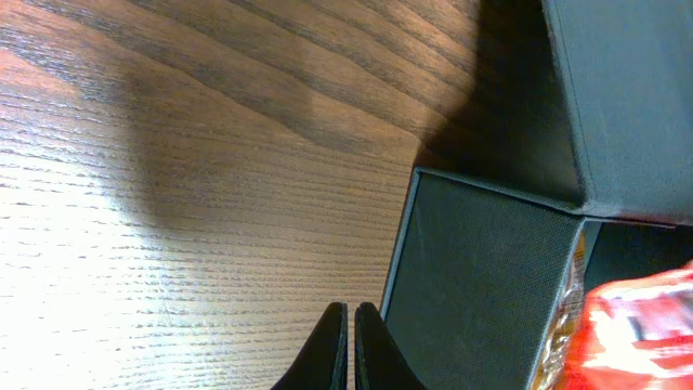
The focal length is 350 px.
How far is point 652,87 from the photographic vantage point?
0.16 metres

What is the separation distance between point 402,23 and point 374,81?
0.03 m

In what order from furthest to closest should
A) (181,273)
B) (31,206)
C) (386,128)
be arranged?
(386,128) > (181,273) > (31,206)

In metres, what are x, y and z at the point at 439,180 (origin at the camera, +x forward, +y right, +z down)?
(0.163, 0.042, -0.007)

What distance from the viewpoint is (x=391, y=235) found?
18.0 centimetres

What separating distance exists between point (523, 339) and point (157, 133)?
14.8 centimetres

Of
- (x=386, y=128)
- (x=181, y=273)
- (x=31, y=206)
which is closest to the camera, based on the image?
(x=31, y=206)

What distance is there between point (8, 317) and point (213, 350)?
0.227 feet

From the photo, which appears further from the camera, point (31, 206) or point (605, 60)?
point (605, 60)

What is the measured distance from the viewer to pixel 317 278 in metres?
0.17

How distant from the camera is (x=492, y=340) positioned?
136 mm

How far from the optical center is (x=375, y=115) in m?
0.16

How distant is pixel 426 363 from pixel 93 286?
0.460 feet

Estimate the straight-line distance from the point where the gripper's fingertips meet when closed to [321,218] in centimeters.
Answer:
6.8

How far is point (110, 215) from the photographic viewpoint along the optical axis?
0.388 ft

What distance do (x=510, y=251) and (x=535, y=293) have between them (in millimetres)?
16

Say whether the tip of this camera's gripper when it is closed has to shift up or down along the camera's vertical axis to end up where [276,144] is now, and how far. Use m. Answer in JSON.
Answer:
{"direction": "up", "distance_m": 0.054}

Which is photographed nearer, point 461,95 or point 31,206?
point 31,206

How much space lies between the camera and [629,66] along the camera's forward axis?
15.4 cm

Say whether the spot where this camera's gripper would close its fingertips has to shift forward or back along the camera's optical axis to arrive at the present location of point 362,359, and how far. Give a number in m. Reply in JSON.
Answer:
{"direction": "back", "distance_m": 0.029}

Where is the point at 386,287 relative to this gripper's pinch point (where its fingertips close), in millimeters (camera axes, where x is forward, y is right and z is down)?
(91, 21, 15)

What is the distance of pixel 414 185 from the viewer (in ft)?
0.57

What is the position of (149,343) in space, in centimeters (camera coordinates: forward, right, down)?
(13.6, -7.7, 5.8)

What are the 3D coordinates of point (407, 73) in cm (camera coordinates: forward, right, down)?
(16.0, 2.7, -5.6)

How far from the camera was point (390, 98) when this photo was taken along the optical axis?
159mm

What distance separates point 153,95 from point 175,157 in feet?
0.07

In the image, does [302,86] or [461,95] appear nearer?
[302,86]
